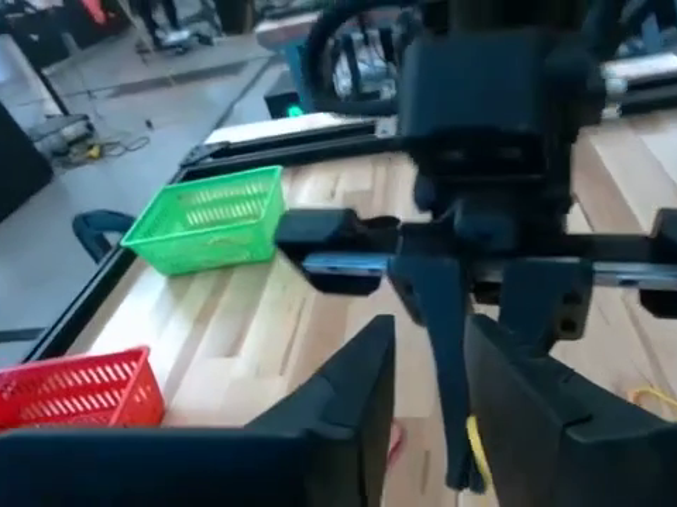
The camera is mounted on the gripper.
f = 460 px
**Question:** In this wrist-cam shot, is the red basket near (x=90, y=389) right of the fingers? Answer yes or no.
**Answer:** No.

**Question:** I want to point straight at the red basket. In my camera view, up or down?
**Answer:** Down in the wrist-cam view.

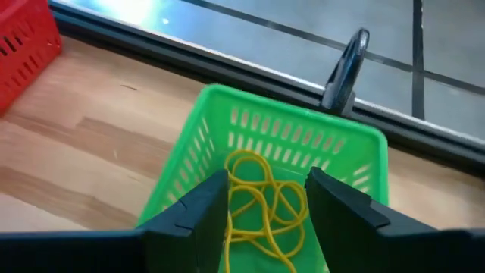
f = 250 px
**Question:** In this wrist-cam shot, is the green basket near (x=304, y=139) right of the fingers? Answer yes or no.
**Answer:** Yes.

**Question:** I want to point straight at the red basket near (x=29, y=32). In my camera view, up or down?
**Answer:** Up in the wrist-cam view.

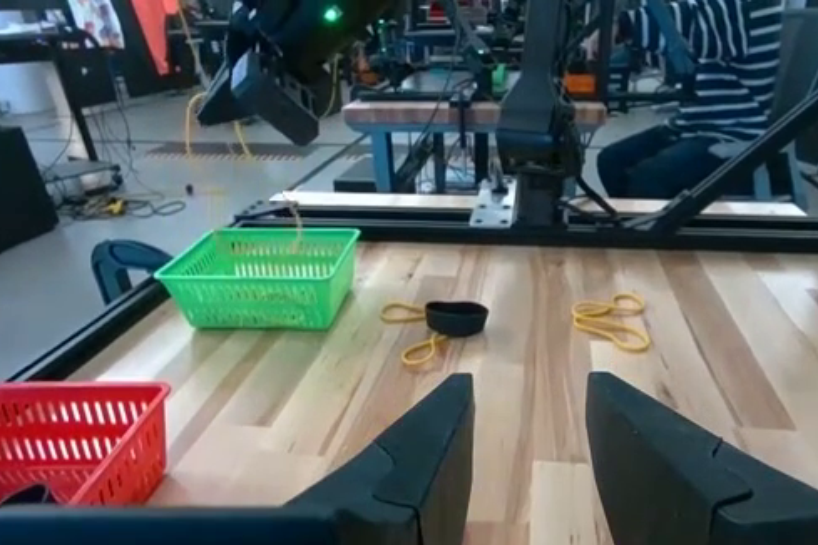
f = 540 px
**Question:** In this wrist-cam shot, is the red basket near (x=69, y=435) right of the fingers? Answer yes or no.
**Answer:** No.

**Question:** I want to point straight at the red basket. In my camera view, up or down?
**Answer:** Down in the wrist-cam view.

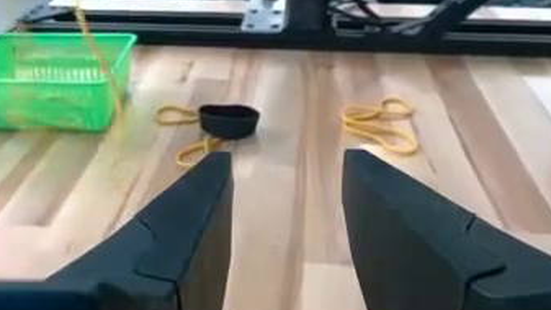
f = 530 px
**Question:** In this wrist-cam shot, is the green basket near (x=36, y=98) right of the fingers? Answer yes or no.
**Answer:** No.

